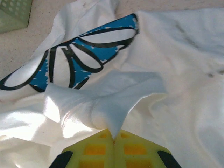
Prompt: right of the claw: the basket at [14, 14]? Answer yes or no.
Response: No.

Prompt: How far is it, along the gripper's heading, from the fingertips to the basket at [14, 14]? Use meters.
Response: That'd be 0.324 meters.

